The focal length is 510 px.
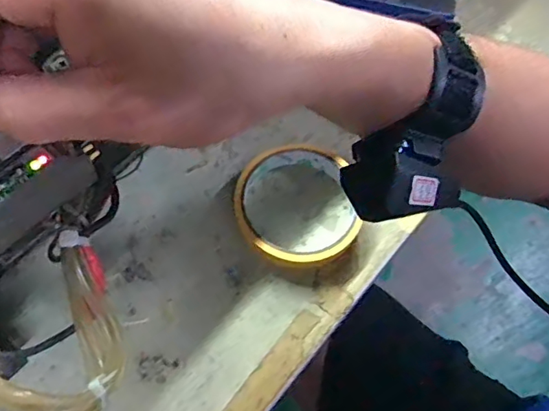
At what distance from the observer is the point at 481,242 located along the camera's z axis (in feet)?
3.38

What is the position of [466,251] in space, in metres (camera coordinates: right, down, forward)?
(0.395, 0.094, 1.043)

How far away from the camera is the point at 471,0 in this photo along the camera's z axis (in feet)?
1.49

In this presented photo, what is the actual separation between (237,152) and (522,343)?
2.843ft

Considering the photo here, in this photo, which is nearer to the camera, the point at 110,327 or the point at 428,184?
the point at 110,327

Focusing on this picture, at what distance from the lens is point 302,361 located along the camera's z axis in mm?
333

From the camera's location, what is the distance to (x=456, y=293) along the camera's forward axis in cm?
105.0

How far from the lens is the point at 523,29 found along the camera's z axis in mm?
440

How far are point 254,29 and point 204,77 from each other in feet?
0.08

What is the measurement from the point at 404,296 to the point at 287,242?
75.6cm

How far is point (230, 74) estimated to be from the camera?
0.18m

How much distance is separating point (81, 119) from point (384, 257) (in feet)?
0.81

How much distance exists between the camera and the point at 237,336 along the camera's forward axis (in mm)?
337

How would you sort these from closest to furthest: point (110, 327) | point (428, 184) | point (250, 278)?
1. point (110, 327)
2. point (428, 184)
3. point (250, 278)

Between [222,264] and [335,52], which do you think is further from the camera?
[222,264]

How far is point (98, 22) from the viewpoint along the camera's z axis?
158mm

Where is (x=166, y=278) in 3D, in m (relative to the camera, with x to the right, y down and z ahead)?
(-0.073, 0.049, 0.349)

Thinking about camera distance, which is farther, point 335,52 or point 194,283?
point 194,283

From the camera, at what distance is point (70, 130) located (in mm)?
177

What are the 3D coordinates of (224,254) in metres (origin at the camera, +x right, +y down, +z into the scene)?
(-0.034, 0.034, 0.353)

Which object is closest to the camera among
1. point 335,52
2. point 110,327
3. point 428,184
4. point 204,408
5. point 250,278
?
point 335,52

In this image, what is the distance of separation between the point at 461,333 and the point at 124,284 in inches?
34.00

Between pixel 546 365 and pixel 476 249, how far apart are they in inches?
10.09
